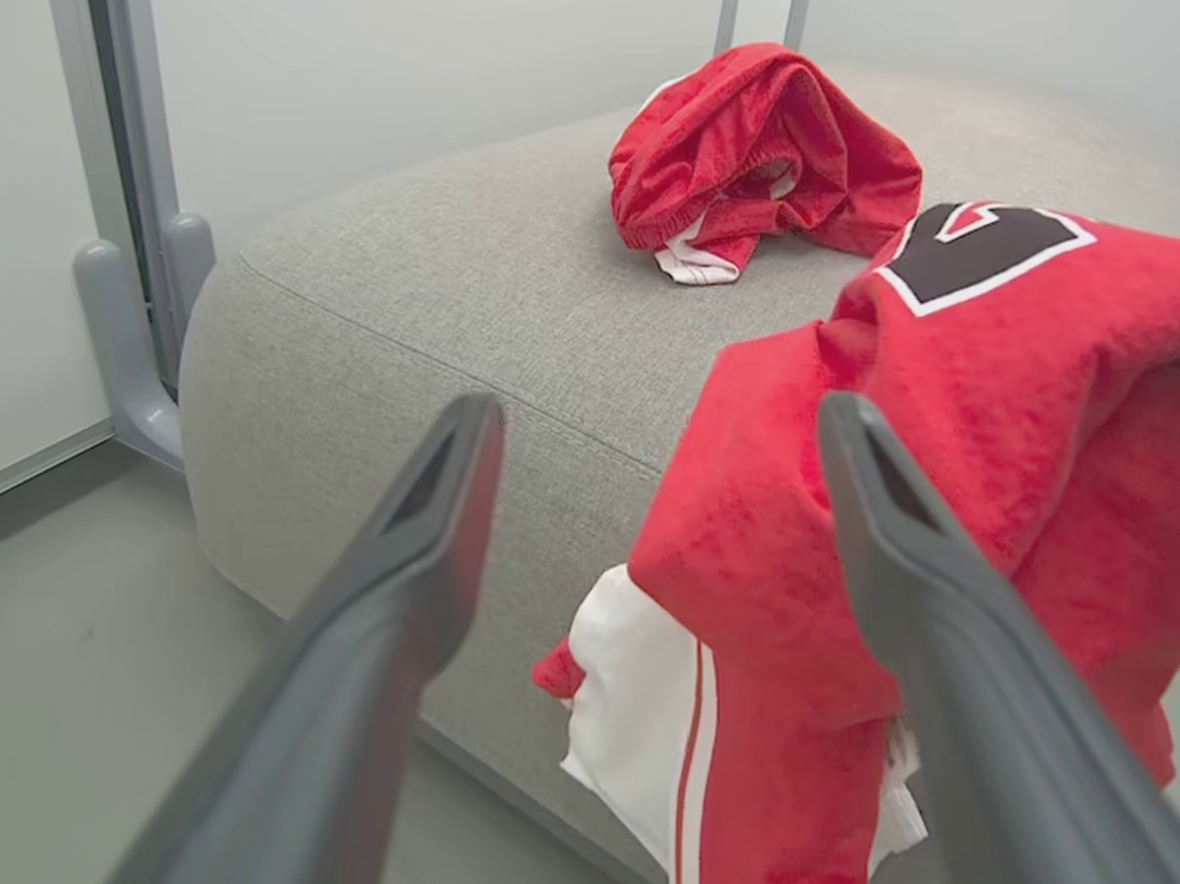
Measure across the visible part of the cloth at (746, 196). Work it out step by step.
Real size: about 13.0 cm
Edge pixels: (675, 279), (838, 90)
Size in the image = sqrt((838 - 675)^2 + (279 - 90)^2) = 250 px
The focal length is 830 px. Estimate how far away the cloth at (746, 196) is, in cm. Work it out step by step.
Distance from the camera = focal length * real size / size in the image = 830 * 13.0 / 250 = 43.2 cm
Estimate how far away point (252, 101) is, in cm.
73.7
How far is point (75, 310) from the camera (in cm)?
65.7
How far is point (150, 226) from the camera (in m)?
0.699
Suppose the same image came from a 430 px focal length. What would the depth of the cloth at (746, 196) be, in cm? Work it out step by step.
Distance from the camera = focal length * real size / size in the image = 430 * 13.0 / 250 = 22.4 cm
